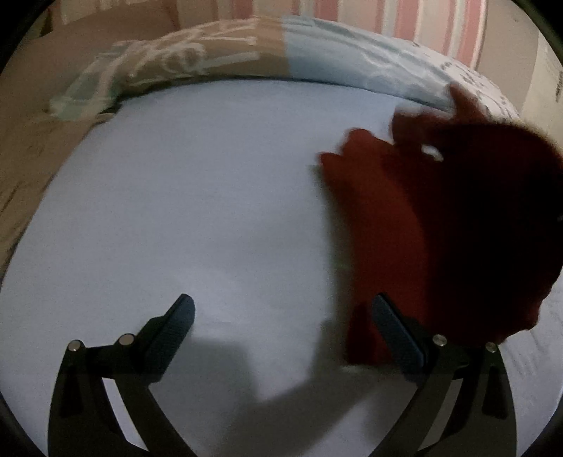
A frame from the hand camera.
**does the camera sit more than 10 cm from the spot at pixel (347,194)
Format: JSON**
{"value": true}

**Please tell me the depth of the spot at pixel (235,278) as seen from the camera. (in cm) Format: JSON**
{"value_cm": 17}

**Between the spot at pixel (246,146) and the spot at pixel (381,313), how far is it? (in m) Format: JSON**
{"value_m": 0.26}

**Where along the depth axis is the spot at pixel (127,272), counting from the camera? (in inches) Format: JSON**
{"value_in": 7}

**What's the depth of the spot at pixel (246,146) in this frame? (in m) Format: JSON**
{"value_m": 0.28}

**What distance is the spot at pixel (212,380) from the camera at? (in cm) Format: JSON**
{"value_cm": 13}

